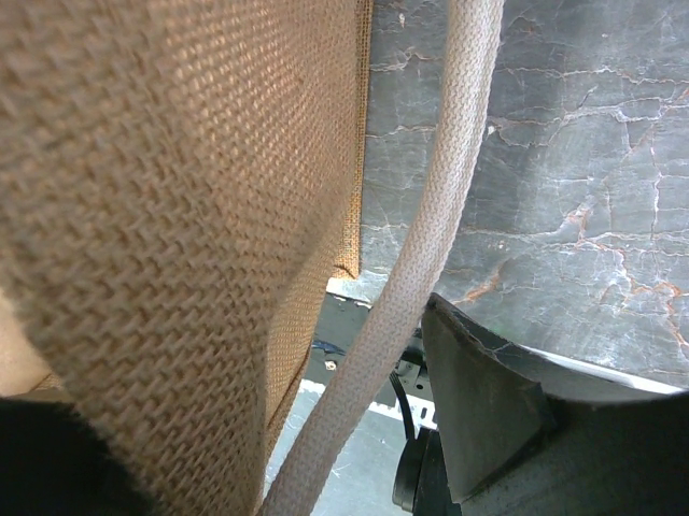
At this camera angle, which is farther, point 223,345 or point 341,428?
point 341,428

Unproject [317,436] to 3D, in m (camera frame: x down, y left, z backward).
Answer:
(0.046, 0.007, -0.108)

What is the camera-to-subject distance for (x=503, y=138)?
9.53 inches

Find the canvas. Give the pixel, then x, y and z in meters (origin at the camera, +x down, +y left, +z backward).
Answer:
[162,215], at (-0.007, 0.027, -0.063)

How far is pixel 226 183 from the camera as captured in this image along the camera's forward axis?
8.2 centimetres

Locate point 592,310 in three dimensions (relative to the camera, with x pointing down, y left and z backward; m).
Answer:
(0.034, -0.166, -0.278)

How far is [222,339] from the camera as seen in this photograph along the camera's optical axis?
0.08 m

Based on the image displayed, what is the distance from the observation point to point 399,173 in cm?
27.5

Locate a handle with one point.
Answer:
[420, 258]

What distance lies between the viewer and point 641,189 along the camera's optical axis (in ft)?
0.76

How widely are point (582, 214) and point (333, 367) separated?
0.783 feet

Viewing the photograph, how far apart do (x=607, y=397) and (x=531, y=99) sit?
0.673 ft

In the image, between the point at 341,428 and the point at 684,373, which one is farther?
the point at 684,373

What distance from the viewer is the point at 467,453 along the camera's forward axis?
9.7cm

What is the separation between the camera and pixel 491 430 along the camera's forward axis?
0.267 feet

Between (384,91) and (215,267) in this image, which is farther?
(384,91)

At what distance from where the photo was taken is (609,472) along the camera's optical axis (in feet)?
0.17

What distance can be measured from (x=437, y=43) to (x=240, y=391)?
0.710 feet
